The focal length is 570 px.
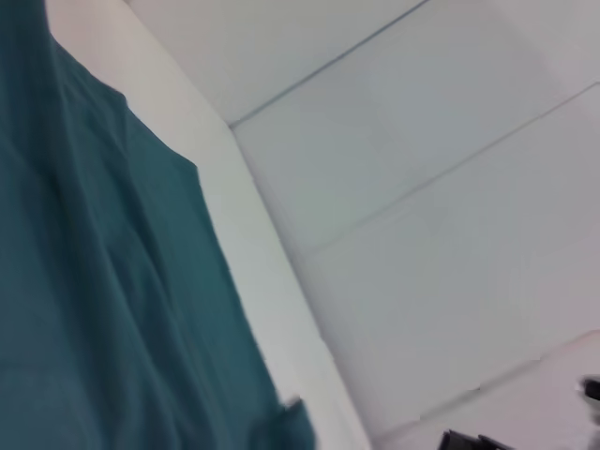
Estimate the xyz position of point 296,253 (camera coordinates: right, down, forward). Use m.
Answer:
(0.006, 0.050, 1.163)

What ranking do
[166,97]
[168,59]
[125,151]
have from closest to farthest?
[125,151] → [166,97] → [168,59]

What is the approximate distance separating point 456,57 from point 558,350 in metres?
0.624

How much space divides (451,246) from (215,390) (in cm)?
69.0

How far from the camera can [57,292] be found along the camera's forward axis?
339 mm

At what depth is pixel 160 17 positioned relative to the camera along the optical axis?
107.5 centimetres

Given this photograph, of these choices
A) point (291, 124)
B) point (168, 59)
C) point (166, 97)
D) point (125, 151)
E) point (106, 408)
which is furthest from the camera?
point (291, 124)

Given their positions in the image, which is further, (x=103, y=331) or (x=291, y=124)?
(x=291, y=124)

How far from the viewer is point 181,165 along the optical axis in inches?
29.05

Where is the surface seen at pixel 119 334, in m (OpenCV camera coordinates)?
(-0.103, 0.062, 0.340)

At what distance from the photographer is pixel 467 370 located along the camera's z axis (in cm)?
95.3

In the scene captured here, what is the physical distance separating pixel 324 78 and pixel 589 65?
53.3cm

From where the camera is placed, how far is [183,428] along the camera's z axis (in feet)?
1.162

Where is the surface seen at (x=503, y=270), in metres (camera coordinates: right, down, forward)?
(0.364, 0.072, 0.996)

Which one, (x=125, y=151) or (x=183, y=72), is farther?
(x=183, y=72)

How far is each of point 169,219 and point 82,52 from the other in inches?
8.89

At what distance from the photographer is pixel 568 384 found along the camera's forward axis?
2.920 feet

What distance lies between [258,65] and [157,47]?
246 mm

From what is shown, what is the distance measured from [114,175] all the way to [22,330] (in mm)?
248

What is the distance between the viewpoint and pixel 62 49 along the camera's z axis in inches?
22.79

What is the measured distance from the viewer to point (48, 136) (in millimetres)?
405

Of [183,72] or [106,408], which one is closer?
[106,408]

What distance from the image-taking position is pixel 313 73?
4.307ft
